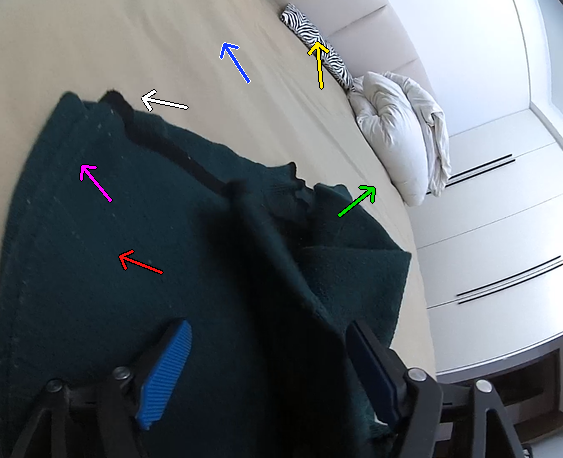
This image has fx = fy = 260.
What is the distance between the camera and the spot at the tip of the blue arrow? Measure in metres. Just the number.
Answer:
0.293
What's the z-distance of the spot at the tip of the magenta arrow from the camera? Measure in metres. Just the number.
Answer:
0.093
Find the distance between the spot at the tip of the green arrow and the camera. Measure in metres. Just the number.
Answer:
0.697
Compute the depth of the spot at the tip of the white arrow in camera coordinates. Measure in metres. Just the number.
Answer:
0.149
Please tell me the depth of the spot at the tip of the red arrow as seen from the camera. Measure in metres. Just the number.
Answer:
0.104
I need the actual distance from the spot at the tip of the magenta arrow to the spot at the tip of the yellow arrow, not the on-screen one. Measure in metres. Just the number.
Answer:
1.341
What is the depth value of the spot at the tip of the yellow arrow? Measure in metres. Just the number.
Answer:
1.037
